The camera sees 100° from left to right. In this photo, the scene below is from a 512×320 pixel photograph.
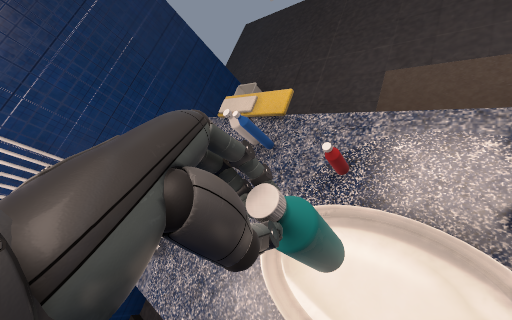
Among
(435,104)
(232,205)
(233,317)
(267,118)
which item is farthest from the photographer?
(435,104)

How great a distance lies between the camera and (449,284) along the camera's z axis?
512 mm

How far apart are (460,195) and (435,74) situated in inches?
57.61

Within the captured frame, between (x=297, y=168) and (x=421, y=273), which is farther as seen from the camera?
(x=297, y=168)

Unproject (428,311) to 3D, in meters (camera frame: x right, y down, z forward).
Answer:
(0.406, 0.357, 0.513)

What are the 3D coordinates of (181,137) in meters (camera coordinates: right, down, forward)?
(-0.035, -0.011, 0.103)

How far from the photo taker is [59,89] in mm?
1616

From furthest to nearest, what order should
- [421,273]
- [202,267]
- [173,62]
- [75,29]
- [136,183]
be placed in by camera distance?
[173,62] → [75,29] → [202,267] → [421,273] → [136,183]

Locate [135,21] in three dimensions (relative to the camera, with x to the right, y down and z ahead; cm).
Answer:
(-107.4, -123.5, 194.1)

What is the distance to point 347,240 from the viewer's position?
0.673 meters

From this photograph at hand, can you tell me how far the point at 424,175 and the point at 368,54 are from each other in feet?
5.920

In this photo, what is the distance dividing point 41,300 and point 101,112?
221.6 cm

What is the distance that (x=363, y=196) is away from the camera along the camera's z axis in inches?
28.04

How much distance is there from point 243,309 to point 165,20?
8.150ft

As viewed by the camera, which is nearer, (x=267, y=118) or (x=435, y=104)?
(x=267, y=118)

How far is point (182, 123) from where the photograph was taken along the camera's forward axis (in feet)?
0.368

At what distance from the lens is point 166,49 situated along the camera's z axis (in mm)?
2173

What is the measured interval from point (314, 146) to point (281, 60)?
2205 mm

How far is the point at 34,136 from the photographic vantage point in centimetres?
154.5

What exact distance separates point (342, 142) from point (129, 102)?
1922 mm

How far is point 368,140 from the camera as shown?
2.568ft

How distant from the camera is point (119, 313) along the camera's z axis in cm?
210.9
